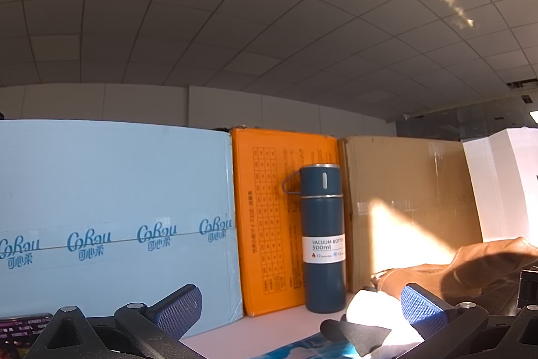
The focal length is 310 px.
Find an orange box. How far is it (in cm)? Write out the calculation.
Pixel: (272, 224)
Endpoints: (283, 131), (294, 306)
Apparent size = sqrt((294 - 283)**2 + (306 - 131)**2) = 175 px
Real size ~ 27.4 cm
Depth = focal length * real size / apparent size = 310 * 27.4 / 175 = 48.5 cm
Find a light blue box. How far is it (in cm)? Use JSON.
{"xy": [95, 224], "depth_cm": 27.1}
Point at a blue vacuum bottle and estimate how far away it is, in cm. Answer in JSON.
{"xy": [323, 237], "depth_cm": 42.9}
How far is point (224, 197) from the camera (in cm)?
40.2
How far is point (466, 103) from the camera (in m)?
4.457
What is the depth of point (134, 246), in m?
0.304
